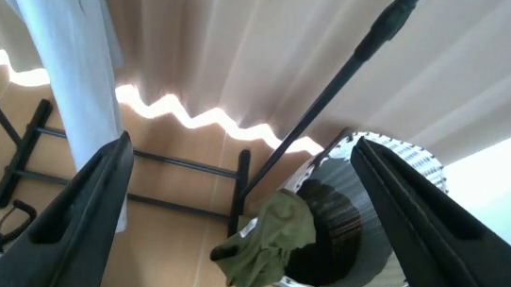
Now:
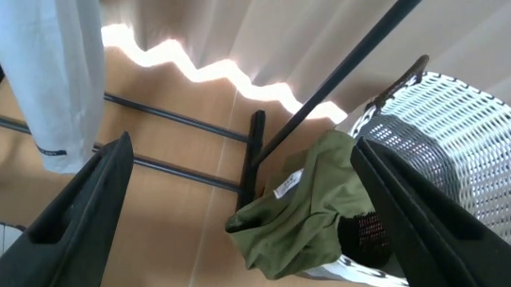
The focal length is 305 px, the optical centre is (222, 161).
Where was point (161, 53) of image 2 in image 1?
[162, 106]
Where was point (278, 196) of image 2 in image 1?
[243, 236]
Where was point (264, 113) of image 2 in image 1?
[249, 152]
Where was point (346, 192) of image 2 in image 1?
[283, 234]
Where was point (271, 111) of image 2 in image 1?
[256, 149]
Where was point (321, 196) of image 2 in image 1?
[267, 238]
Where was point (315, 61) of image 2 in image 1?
[287, 110]
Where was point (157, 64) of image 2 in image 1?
[159, 115]
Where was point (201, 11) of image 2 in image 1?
[190, 80]
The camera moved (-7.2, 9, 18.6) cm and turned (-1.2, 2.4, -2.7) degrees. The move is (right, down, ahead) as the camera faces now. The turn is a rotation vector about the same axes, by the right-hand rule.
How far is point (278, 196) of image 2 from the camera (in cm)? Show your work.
Match in image 1: (243, 236)
Lens distortion: small
Without the rotation = (243, 236) rotated by (1.2, -2.4, 2.7) degrees = (227, 230)
Disparity in x = 227 - 278 = -51 px
Pixels from centre = 227 - 222 = 5 px
Depth = (focal length * move right - pixels from centre * move ahead) / disparity = (305 * (-7.2) - 5 * 18.6) / (-51) = (-2196 - 93) / (-51) = -2289 / (-51) = 44.9 cm
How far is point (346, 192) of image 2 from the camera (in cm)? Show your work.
Match in image 1: (283, 234)
Lens distortion: small
Without the rotation = (283, 234) rotated by (1.2, -2.4, 2.7) degrees = (266, 229)
Disparity in x = 266 - 346 = -80 px
Pixels from centre = 266 - 222 = 44 px
Depth = (focal length * move right - pixels from centre * move ahead) / disparity = (305 * (-7.2) - 44 * 18.6) / (-80) = (-2196 - 818.4) / (-80) = -3014.4 / (-80) = 37.7 cm
